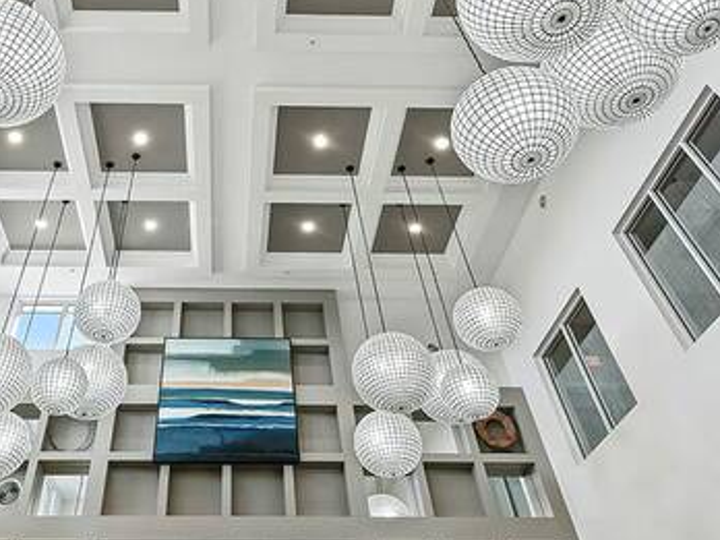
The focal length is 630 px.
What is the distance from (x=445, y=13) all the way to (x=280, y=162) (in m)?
2.13

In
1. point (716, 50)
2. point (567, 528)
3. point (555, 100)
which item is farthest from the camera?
point (567, 528)

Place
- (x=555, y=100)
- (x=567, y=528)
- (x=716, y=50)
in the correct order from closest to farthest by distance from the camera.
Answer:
(x=555, y=100) → (x=716, y=50) → (x=567, y=528)

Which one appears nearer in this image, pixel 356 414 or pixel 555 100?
pixel 555 100

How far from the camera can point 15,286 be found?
23.0 ft

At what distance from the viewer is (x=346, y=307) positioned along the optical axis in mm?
8104

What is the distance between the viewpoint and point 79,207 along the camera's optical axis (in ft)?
20.7

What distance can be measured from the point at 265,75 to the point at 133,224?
98.6 inches

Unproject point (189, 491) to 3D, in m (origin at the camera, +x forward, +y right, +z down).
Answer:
(6.34, -1.73, 2.21)

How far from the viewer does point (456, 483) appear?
22.9 feet

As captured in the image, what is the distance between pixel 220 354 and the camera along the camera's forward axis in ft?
23.4

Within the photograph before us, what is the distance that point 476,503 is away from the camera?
22.5 feet

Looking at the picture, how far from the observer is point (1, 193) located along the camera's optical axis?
19.4 ft

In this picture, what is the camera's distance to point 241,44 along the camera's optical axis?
16.8 ft

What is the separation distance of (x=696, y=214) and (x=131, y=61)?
14.9 ft

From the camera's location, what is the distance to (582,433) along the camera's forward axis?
6690 mm

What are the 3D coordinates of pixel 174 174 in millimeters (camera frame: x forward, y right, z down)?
(6227, -1902, -975)

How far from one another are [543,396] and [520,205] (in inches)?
78.4

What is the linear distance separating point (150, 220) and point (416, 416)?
370cm

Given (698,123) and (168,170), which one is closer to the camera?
(698,123)

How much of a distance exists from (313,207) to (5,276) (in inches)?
147

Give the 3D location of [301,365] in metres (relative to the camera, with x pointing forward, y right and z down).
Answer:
(7.52, -0.73, 1.10)

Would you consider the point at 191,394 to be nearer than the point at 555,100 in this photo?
No
